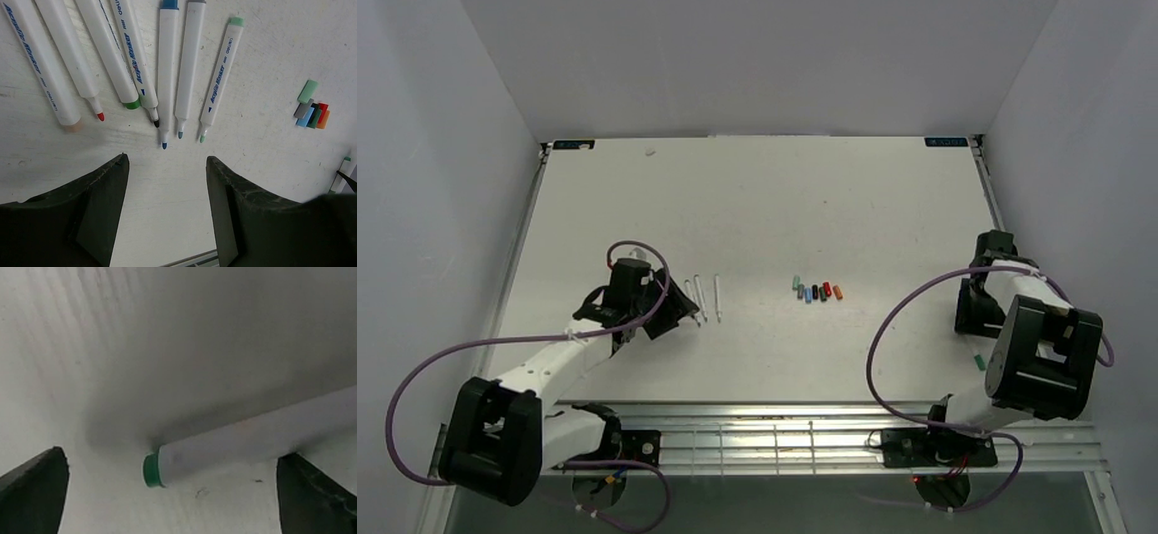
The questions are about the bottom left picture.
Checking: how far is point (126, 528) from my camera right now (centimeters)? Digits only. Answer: 18
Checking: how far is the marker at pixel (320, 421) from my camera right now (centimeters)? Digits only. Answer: 14
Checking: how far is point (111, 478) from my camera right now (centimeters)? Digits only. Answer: 17
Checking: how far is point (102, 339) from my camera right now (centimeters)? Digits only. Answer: 14
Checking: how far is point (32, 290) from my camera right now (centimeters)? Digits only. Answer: 14
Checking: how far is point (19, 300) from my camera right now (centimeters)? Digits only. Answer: 14
